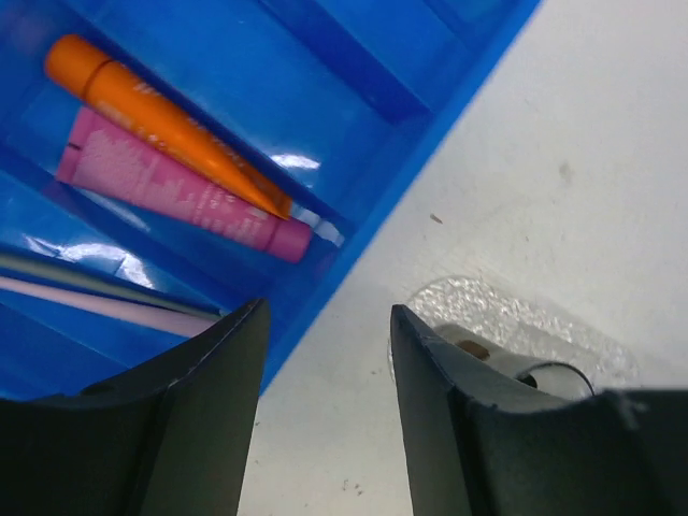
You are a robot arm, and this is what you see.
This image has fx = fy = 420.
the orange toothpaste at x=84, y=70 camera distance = 219 mm
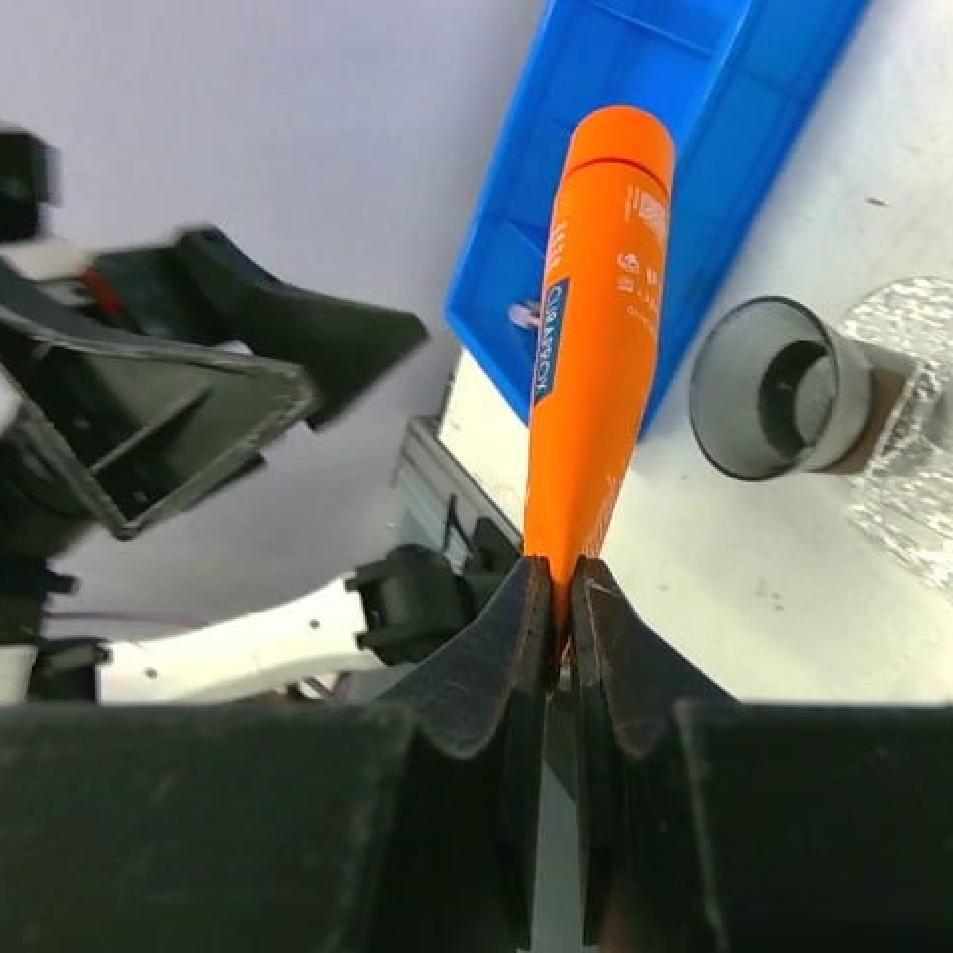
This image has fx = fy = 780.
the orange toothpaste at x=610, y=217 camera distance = 181 mm
